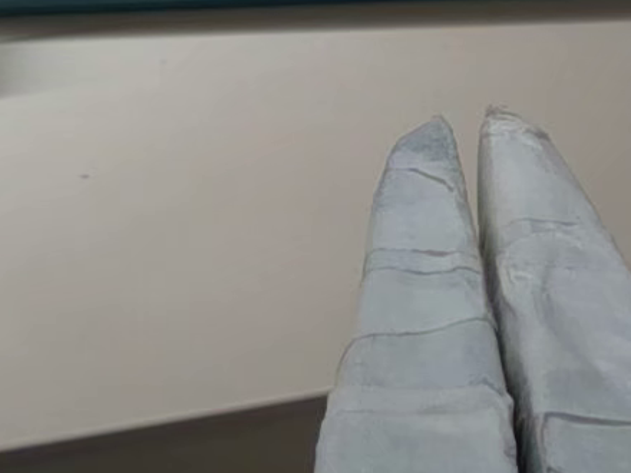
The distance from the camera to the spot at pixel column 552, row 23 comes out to 309mm.
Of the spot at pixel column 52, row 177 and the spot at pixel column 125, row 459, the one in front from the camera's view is the spot at pixel column 125, row 459.
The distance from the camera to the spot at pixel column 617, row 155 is 271mm.
